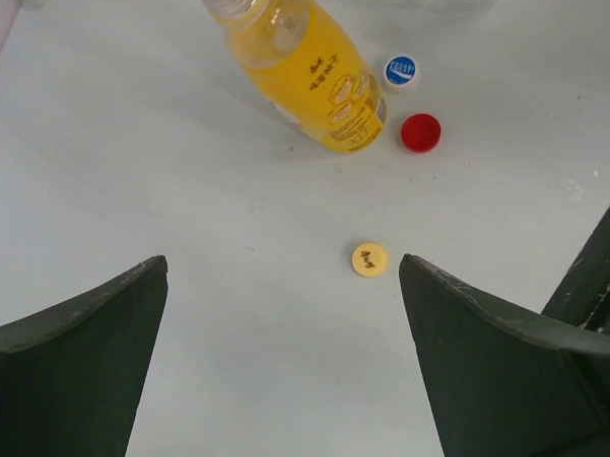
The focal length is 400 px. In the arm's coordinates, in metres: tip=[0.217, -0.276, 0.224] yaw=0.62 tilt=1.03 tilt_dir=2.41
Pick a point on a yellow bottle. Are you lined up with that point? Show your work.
Yellow bottle: pixel (297, 56)
Going straight down, the gripper lands at: (369, 260)
Offset right in the image: about -0.009 m
Offset up in the image: about 0.107 m
Image right, in the arm's axes = (cos(yaw), sin(yaw)) = (cos(0.62), sin(0.62)) = (0.814, 0.581)
Image up, in the arm's axes = (-sin(yaw), cos(yaw)) = (-0.581, 0.814)
Move = offset right * image right + offset up * image up = -0.009 * (0.814, 0.581) + 0.107 * (-0.581, 0.814) = (-0.069, 0.082) m
Target = tip + move = (0.217, -0.276) + (-0.069, 0.082) = (0.148, -0.194) m
Length of the move = sqrt((-0.069)^2 + 0.082^2) = 0.107 m
Lined up (within 0.02 m)? 0.107 >= 0.02, so no
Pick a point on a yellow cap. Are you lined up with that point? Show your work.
Yellow cap: pixel (369, 254)
Going straight down, the gripper lands at: (369, 260)
Offset right in the image: about 0.000 m
Offset up in the image: about 0.006 m
Image right, in the arm's axes = (cos(yaw), sin(yaw)) = (cos(0.62), sin(0.62)) = (0.814, 0.581)
Image up, in the arm's axes = (-sin(yaw), cos(yaw)) = (-0.581, 0.814)
Move = offset right * image right + offset up * image up = 0.000 * (0.814, 0.581) + 0.006 * (-0.581, 0.814) = (-0.003, 0.005) m
Target = tip + move = (0.217, -0.276) + (-0.003, 0.005) = (0.214, -0.271) m
Length of the move = sqrt((-0.003)^2 + 0.005^2) = 0.006 m
Lined up (within 0.02 m)? 0.006 < 0.02, so yes
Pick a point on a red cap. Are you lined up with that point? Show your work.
Red cap: pixel (421, 128)
Going straight down, the gripper lands at: (369, 260)
Offset right in the image: about 0.047 m
Offset up in the image: about 0.111 m
Image right, in the arm's axes = (cos(yaw), sin(yaw)) = (cos(0.62), sin(0.62)) = (0.814, 0.581)
Image up, in the arm's axes = (-sin(yaw), cos(yaw)) = (-0.581, 0.814)
Move = offset right * image right + offset up * image up = 0.047 * (0.814, 0.581) + 0.111 * (-0.581, 0.814) = (-0.026, 0.118) m
Target = tip + move = (0.217, -0.276) + (-0.026, 0.118) = (0.191, -0.158) m
Length of the move = sqrt((-0.026)^2 + 0.118^2) = 0.121 m
Lined up (within 0.02 m)? 0.121 >= 0.02, so no
